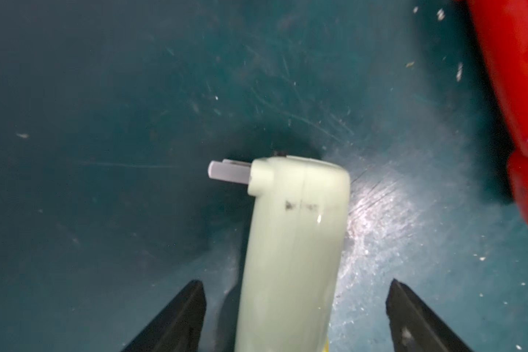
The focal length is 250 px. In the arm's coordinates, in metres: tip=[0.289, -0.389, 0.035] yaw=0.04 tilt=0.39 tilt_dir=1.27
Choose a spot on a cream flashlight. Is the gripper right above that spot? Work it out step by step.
Cream flashlight: at (291, 249)
Spot straight below the gripper: (296, 296)
Gap right in the picture ≈ -0.003 m
Gap up in the picture ≈ 0.021 m
Picture right, in the arm's axes = (cos(yaw), sin(yaw)) = (cos(0.04), sin(0.04)) = (0.999, 0.040)
Picture up, in the arm's axes = (-sin(yaw), cos(yaw)) = (-0.040, 0.999)
Move = gap right × picture right + gap up × picture up = -0.003 × (0.999, 0.040) + 0.021 × (-0.040, 0.999) = (-0.004, 0.021) m
Goal = tip + move = (0.289, -0.389) + (-0.004, 0.021) = (0.285, -0.368) m
Distance to move = √((-0.004)² + 0.021²) = 0.021 m
Lined up (within 0.02 m)? 0.021 ≥ 0.02, so no
